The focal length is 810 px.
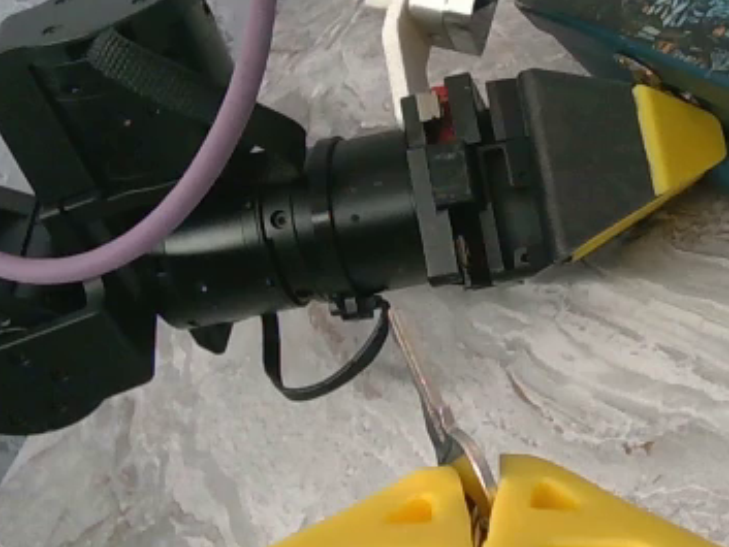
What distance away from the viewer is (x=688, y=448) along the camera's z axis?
0.804ft

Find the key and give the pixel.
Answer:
(424,389)

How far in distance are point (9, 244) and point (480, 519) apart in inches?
9.74

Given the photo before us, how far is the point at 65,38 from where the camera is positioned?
0.231 m

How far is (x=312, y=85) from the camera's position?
0.638 metres

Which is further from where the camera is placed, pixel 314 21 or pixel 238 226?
pixel 314 21

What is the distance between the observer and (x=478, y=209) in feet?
0.795

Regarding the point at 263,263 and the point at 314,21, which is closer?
the point at 263,263

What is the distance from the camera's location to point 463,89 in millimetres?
246

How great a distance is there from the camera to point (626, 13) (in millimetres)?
250

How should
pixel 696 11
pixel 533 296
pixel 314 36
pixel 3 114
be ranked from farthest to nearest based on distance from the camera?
pixel 314 36
pixel 533 296
pixel 3 114
pixel 696 11

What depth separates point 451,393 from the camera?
34.0cm

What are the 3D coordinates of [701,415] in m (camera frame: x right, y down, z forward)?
(0.106, 0.045, 0.247)

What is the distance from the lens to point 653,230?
29.8cm

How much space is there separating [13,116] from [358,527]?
0.687 ft

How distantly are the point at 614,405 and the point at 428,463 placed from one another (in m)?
0.087

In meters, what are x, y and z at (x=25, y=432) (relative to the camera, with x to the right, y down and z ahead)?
(-0.113, 0.053, 0.294)

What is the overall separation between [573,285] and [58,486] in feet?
1.414
